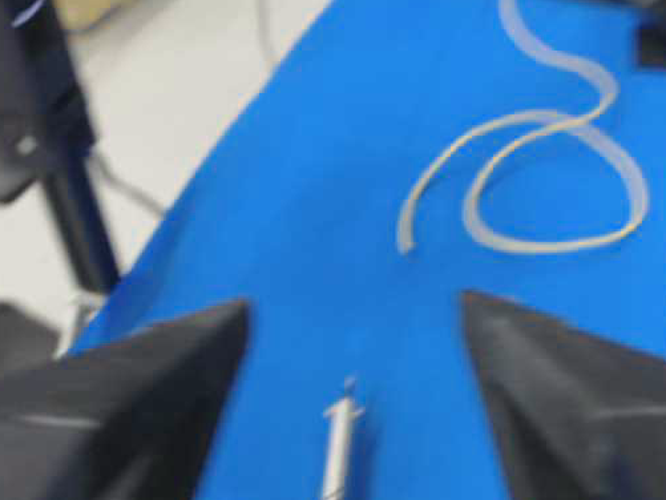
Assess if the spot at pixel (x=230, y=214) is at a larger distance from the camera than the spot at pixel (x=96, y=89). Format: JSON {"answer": false}
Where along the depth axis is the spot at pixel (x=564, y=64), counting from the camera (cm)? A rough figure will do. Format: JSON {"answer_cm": 61}
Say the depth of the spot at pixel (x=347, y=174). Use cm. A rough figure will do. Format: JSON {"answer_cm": 54}
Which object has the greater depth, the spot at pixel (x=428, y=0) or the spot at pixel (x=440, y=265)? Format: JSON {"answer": "spot at pixel (x=428, y=0)"}
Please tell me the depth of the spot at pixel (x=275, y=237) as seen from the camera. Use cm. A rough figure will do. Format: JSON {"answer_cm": 50}
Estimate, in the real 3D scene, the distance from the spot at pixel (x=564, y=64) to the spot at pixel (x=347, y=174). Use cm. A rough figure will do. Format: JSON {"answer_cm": 19}
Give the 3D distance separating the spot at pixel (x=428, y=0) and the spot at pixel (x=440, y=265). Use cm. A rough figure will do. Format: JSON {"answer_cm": 30}
